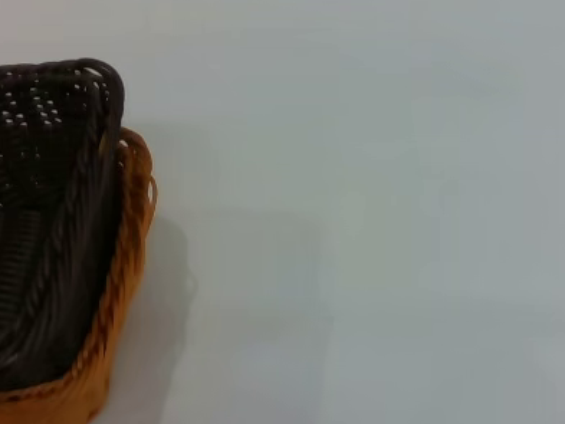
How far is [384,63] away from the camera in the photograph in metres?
0.670

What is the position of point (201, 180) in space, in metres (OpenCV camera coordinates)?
(-0.056, -0.022, 0.615)

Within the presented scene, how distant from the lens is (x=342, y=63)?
0.673m

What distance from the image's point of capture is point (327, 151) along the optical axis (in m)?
0.622

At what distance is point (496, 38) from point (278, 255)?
257mm

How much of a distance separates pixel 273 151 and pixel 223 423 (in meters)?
0.208

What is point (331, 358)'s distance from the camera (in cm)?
52.2

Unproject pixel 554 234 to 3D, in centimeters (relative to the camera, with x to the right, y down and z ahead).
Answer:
(17.7, 1.5, 56.4)

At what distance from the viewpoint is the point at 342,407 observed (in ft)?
1.649

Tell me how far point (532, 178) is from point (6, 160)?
1.134 feet

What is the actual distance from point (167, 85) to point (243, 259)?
17.2 centimetres

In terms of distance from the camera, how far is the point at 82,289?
45.5 centimetres

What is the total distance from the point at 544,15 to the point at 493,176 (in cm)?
17.0

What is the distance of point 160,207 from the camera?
60.3 cm

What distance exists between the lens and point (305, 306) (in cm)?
54.5

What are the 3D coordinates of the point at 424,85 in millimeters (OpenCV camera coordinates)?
(106, -94, 653)

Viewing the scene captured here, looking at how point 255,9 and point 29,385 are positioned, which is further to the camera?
point 255,9

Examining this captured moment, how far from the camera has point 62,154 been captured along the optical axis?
0.563 m

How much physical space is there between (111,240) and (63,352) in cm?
8.3
